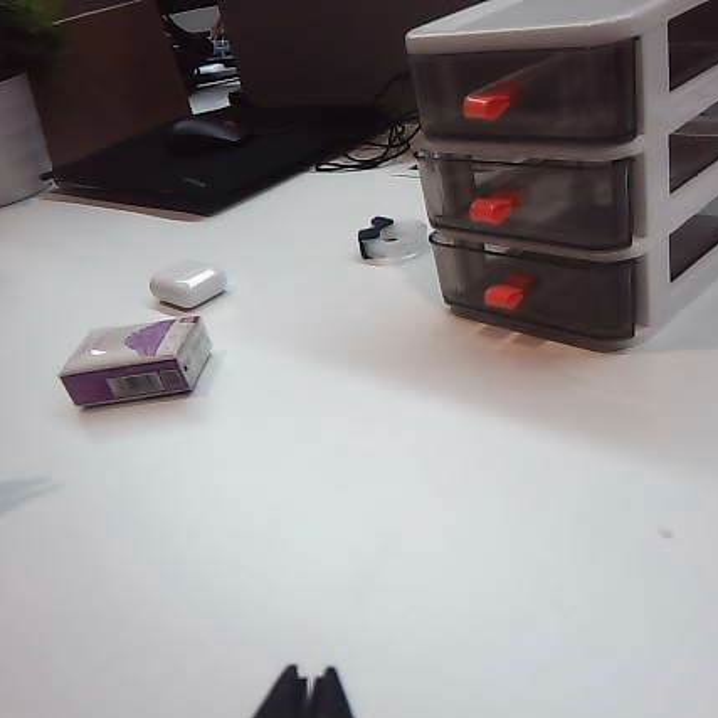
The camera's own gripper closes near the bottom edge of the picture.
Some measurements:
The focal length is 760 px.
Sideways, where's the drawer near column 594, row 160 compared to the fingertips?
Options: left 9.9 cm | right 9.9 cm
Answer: right 9.9 cm
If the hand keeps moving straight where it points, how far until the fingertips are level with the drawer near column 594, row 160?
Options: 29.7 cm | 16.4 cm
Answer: 29.7 cm
